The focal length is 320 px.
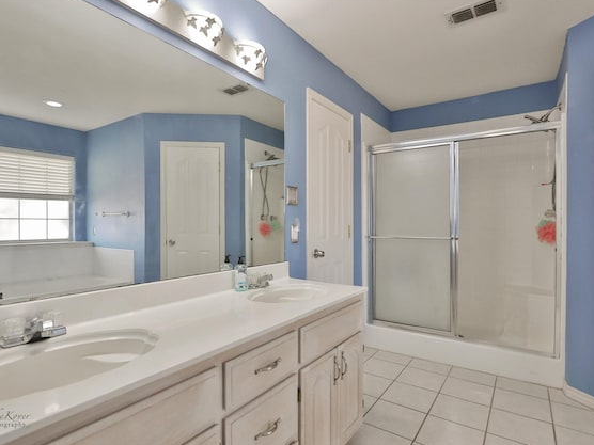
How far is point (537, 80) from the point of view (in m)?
2.99

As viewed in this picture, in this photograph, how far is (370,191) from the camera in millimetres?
3165

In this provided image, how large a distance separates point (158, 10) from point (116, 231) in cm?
92

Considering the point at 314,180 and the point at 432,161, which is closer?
the point at 314,180

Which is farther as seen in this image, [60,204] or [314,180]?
[314,180]

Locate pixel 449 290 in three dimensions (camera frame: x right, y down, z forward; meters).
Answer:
(1.34, 0.60, 2.88)

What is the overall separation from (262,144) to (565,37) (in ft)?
7.48

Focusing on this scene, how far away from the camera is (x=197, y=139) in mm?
1521

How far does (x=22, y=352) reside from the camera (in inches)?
32.6

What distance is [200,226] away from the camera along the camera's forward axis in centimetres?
153

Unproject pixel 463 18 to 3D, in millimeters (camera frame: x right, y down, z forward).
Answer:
(1062, -1307, 2078)

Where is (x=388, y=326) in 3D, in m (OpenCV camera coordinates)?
(0.87, 0.99, 3.09)

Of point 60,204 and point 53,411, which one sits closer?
point 53,411

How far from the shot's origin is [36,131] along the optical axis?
1.03m

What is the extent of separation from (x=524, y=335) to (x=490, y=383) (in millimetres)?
575

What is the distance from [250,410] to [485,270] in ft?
8.52

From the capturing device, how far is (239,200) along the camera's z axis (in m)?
1.72

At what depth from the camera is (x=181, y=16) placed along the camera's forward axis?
4.60 feet

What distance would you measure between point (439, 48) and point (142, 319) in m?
2.65

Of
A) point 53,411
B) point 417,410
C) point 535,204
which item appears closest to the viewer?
point 53,411

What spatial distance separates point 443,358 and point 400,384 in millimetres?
613

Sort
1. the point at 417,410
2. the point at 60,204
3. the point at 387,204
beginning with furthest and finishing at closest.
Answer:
the point at 387,204
the point at 417,410
the point at 60,204

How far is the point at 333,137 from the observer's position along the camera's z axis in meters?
2.56
